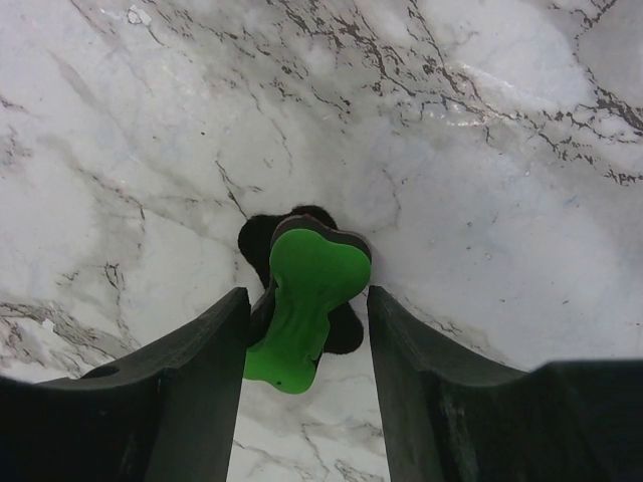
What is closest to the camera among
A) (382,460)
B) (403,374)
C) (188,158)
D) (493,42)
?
(403,374)

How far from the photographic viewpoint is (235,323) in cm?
12.7

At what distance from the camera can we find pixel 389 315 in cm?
11.7

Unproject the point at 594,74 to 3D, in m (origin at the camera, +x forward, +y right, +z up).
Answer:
(0.119, 0.082, 0.051)

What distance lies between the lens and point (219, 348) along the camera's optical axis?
0.108 meters

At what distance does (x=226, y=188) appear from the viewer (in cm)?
14.7

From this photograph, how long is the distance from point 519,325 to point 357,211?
8.3cm

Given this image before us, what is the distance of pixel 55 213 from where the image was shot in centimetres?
15.9

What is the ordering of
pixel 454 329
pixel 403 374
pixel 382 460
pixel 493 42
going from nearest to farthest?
pixel 403 374 → pixel 493 42 → pixel 454 329 → pixel 382 460

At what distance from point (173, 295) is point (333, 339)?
0.237 feet

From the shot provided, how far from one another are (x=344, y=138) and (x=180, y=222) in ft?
0.238

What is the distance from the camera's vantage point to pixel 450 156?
5.26 inches

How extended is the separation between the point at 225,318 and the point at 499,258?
0.335 feet

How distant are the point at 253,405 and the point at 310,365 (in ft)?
0.203

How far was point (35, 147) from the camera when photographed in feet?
0.483

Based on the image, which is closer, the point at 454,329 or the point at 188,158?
the point at 188,158

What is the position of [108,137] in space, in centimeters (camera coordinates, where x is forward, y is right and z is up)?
(14.3, -7.9, 3.9)

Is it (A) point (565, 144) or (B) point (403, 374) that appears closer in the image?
(B) point (403, 374)

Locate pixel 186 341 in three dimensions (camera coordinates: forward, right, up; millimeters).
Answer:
(97, -34, -24)

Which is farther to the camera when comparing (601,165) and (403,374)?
(601,165)

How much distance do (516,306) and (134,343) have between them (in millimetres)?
172

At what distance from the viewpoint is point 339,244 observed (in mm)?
128

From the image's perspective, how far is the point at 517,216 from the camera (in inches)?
5.54
